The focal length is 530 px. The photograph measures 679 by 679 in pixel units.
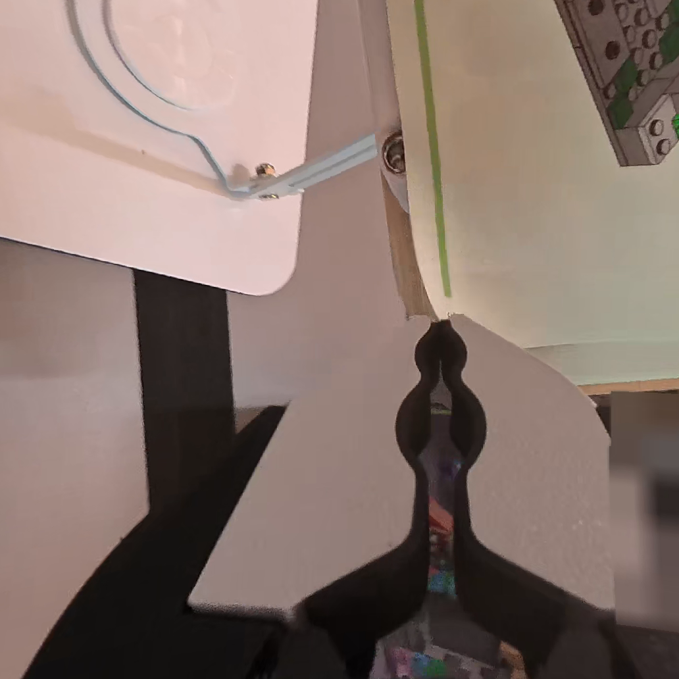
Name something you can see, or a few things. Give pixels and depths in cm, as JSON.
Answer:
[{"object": "manual", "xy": [563, 203], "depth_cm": 12.8}]

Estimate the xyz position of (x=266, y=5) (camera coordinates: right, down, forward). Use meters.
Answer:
(-0.036, -0.189, 0.321)

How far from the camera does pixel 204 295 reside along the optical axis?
0.966 ft

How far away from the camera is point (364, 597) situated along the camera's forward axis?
0.067m

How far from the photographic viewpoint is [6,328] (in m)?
0.241

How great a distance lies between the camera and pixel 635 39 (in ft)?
0.376

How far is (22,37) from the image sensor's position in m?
0.247

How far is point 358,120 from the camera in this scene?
37.4 cm

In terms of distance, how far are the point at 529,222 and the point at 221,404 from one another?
20.8cm

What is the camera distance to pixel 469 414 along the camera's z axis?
0.095 metres

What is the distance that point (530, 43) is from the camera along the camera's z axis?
4.88 inches

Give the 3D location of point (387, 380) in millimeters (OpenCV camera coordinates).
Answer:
(10, 8, 102)
